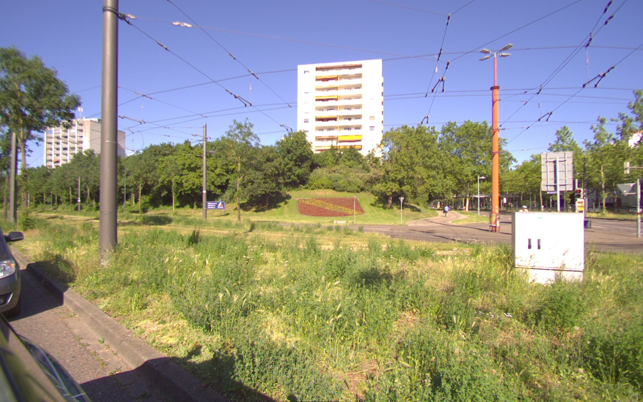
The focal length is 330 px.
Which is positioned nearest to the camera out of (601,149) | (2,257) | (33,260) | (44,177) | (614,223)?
(2,257)

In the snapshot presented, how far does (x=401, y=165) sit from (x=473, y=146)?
101ft

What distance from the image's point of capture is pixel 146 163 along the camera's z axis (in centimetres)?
3745

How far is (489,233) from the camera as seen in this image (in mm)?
22665

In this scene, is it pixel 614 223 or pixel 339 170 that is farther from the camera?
pixel 339 170

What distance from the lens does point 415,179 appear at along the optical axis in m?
46.2

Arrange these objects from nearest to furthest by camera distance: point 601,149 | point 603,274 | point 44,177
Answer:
point 603,274 < point 601,149 < point 44,177

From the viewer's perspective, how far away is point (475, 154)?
67.5 meters

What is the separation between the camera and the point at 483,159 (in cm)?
6734

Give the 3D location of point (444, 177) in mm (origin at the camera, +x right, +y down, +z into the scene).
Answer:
(30556, -5138, 79701)

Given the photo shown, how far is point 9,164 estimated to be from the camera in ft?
77.9

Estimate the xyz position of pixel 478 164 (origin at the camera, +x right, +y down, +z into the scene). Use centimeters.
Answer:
(3281, -689, 6764)

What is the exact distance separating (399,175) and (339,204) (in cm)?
952

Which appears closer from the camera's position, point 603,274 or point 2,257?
point 2,257

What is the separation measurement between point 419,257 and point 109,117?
7.71m

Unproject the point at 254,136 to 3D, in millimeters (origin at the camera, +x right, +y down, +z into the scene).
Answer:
(-4527, -4528, 24405)

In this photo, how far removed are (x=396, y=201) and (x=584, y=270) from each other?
47042 millimetres

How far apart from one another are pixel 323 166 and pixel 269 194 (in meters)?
17.0

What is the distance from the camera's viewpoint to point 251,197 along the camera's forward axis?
53.5 meters

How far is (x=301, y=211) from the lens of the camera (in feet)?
148

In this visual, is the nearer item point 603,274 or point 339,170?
point 603,274

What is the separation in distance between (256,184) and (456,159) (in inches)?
1962

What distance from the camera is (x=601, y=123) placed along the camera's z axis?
44.5m
